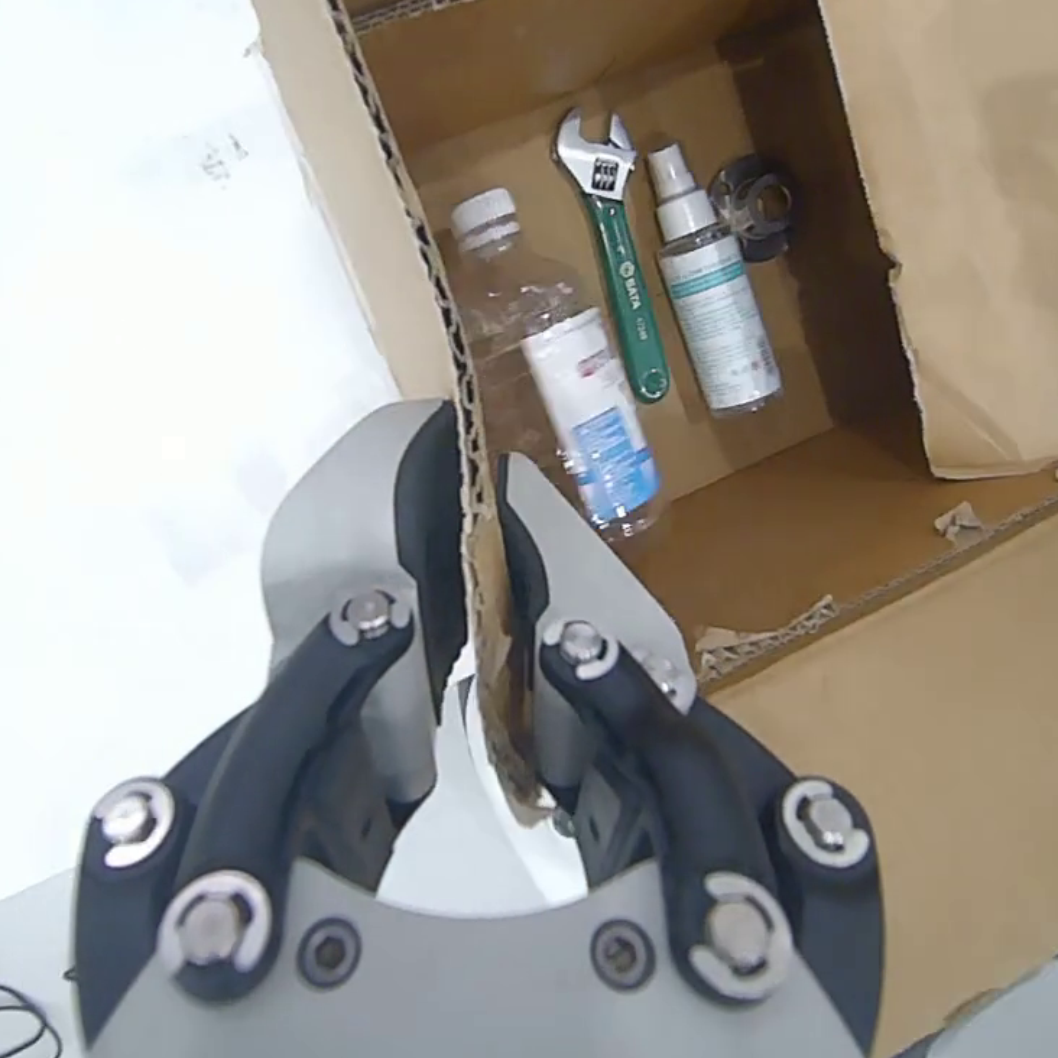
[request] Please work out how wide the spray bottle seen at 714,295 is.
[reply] 3.9 centimetres
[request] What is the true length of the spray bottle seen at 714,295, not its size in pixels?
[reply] Best guess, 13.4 centimetres.
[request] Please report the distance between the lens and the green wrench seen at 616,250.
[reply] It's roughly 33.4 centimetres from the lens.
